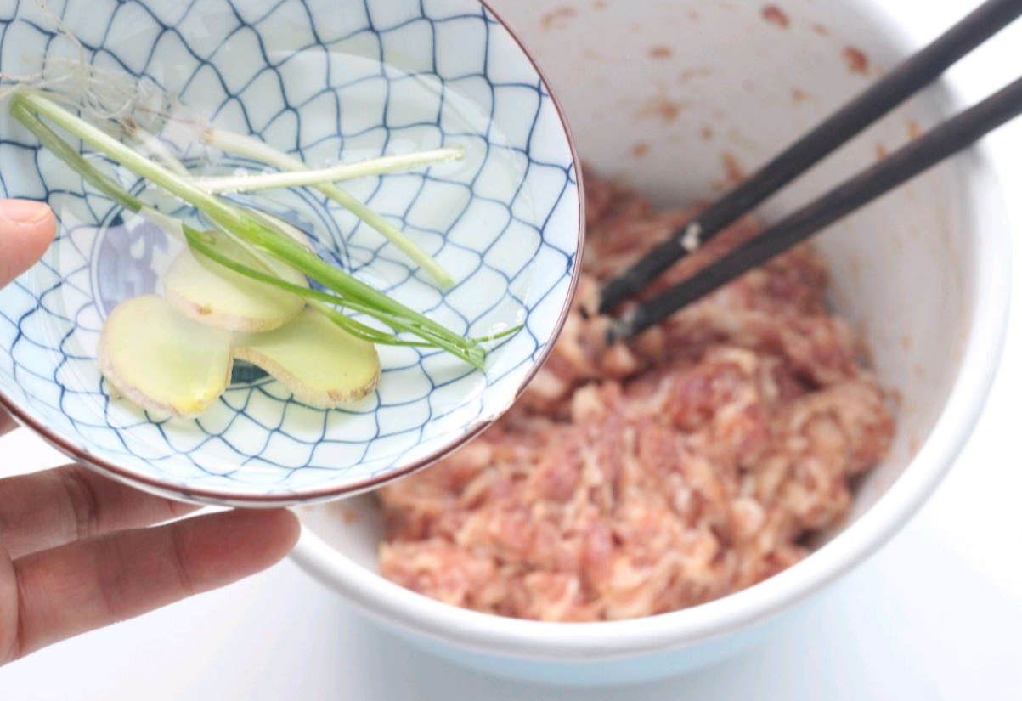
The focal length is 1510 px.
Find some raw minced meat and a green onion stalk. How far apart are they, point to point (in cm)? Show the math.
Raw minced meat: pixel (652, 445), depth ≈ 37.8 cm
Green onion stalk: pixel (236, 227), depth ≈ 29.4 cm
Gap across the image ≈ 10.1 cm
Depth gap = 37.8 - 29.4 = 8.4 cm
Total distance = √(gap across the image² + depth gap²) = √(10.1² + 8.4²) = 13.1 cm
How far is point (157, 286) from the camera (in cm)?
30.2
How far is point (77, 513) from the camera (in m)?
0.34
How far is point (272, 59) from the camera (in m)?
0.32
